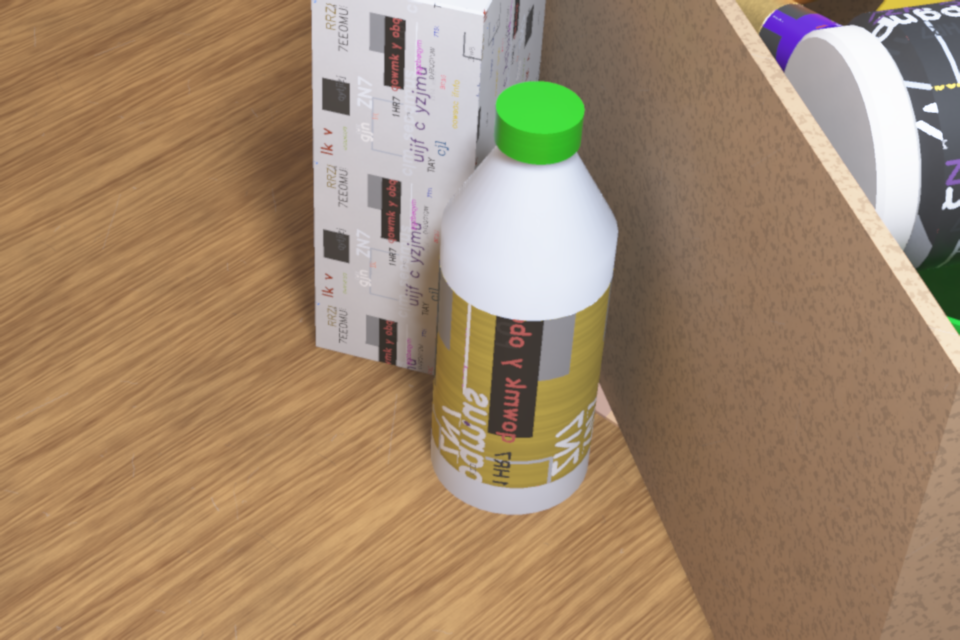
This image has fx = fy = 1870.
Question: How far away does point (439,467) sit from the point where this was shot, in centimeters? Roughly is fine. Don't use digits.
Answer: Seventy-three centimetres.

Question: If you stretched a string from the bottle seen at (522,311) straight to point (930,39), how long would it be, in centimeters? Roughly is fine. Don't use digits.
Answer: Seventeen centimetres.

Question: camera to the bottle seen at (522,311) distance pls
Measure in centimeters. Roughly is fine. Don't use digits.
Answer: Sixty-five centimetres.

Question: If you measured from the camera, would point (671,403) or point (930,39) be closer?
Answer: Point (930,39).

